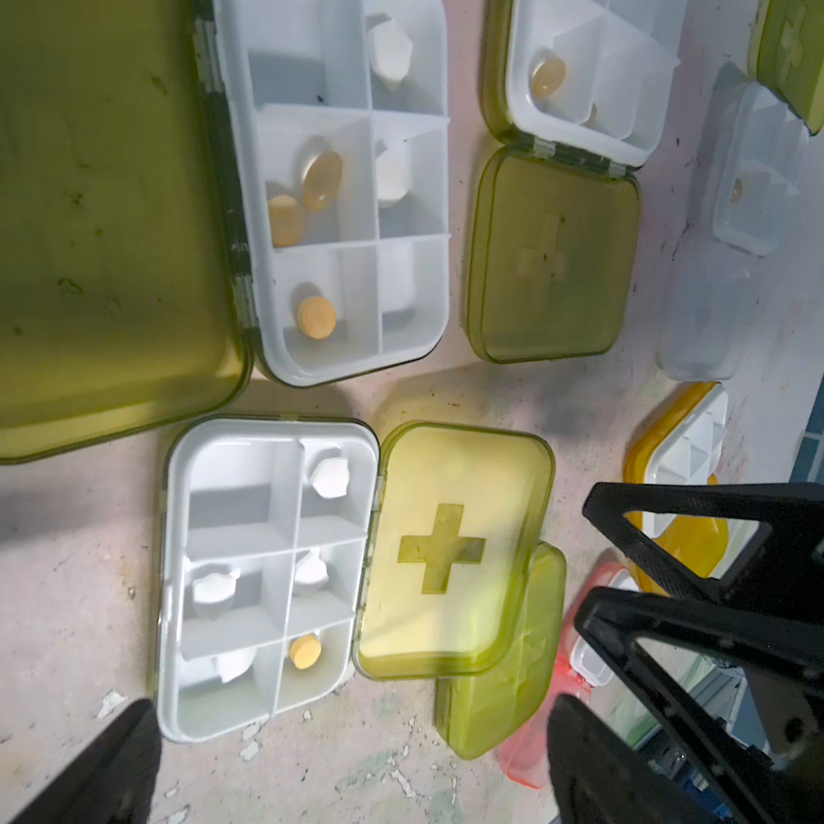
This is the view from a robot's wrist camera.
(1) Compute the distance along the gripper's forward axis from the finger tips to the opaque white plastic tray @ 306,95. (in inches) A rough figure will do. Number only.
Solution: 3
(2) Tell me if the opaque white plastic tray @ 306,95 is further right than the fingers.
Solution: No
